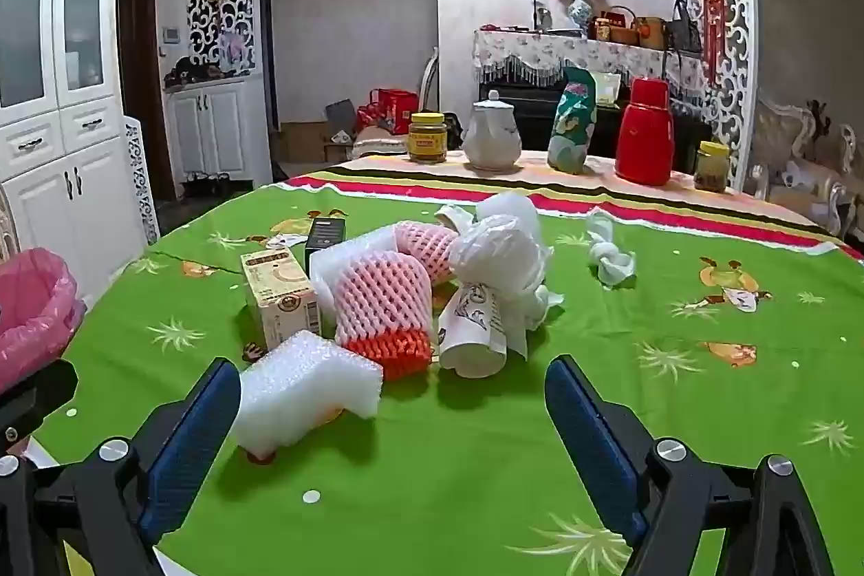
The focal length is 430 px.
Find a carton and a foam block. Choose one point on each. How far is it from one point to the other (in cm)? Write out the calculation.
Carton: pixel (281, 296), depth ≈ 33.6 cm
Foam block: pixel (308, 389), depth ≈ 24.9 cm
Difference across the image ≈ 6.2 cm
Depth difference = 33.6 − 24.9 = 8.7 cm
Total distance = √(difference across the image² + depth difference²) = √(6.2² + 8.7²) = 10.7 cm
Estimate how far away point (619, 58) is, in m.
2.159
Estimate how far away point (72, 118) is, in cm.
142.3
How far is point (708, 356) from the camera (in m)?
0.307
